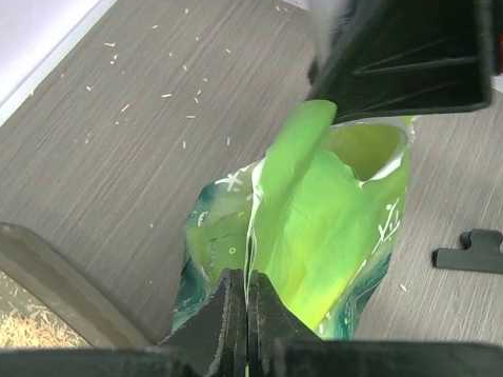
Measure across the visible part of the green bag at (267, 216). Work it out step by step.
True size ≈ 13.3 cm
Edges: (193, 207), (396, 233)
Apparent size = √((396 - 193)² + (233 - 207)²) = 205 px
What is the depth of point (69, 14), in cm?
55.6
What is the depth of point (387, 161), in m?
0.233
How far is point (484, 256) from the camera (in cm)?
43.1
